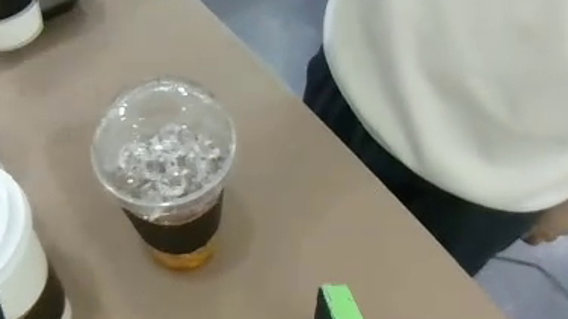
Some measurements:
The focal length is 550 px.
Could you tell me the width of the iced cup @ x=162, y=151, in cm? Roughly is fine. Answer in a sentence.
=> It measures about 8cm.
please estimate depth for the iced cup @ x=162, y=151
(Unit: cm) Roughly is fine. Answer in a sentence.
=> Its depth is about 31cm.
